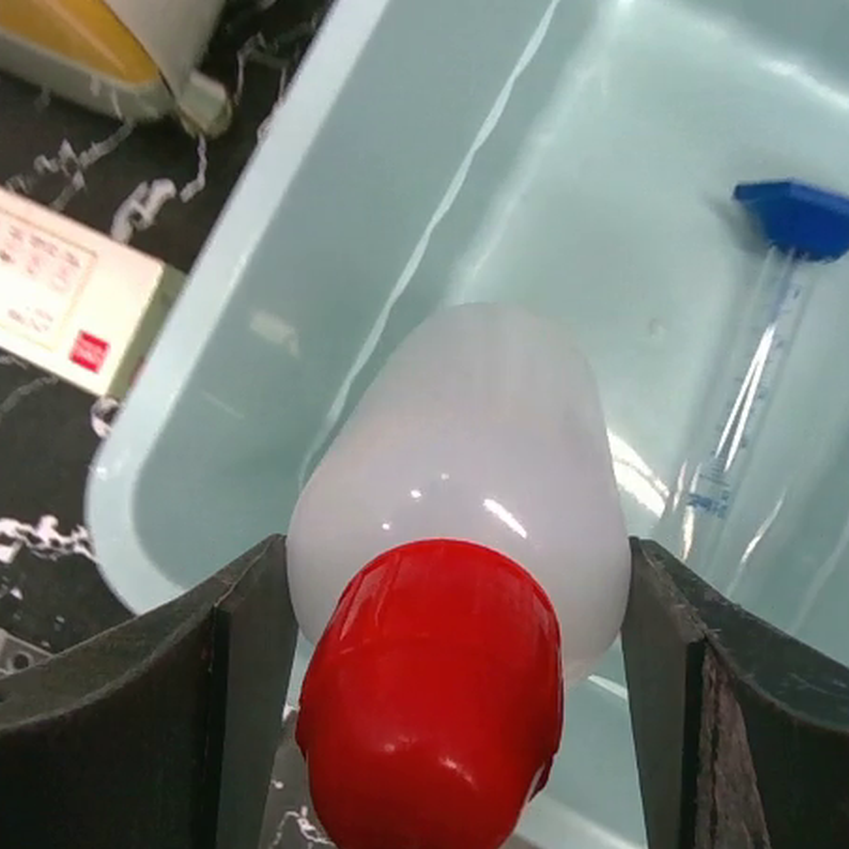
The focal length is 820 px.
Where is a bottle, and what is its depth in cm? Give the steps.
Location: (459, 534)
Opposite edges: (291, 524), (590, 669)
Span in the image = √((590 − 291)² + (669 − 524)²) = 332 px
Actual span ≈ 5.2 cm
Distance = focal length × actual span ÷ span in the image = 820 × 5.2 ÷ 332 = 12.8 cm
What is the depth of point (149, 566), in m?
0.19
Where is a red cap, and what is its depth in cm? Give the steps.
Location: (432, 684)
Opposite edges: (310, 661), (545, 775)
Span in the image = √((545 − 310)² + (775 − 661)²) = 261 px
Actual span ≈ 3.2 cm
Distance = focal length × actual span ÷ span in the image = 820 × 3.2 ÷ 261 = 10.1 cm
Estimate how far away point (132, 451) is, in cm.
19.2
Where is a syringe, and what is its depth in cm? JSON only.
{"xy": [814, 224], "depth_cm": 28.2}
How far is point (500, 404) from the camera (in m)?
0.14
